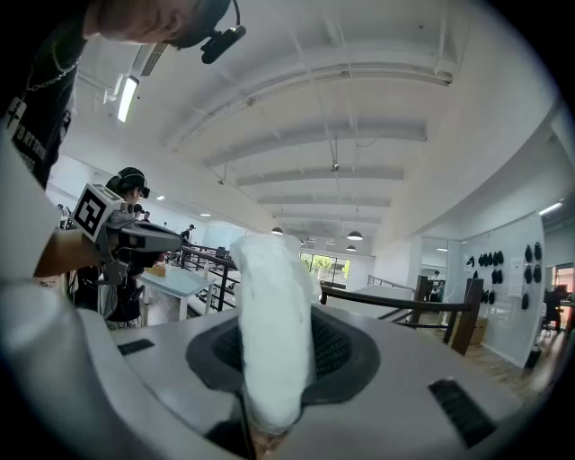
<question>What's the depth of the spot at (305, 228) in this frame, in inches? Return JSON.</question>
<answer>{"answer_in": 284.4}</answer>
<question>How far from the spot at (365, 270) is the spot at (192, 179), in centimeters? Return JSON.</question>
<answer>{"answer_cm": 864.7}</answer>
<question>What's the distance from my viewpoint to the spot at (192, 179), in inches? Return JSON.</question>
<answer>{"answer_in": 156.9}</answer>
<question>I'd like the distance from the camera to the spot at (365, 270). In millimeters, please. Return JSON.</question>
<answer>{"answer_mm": 6380}</answer>
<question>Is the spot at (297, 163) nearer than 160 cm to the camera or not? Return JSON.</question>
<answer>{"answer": false}</answer>
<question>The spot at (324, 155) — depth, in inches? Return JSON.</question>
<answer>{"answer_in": 112.7}</answer>
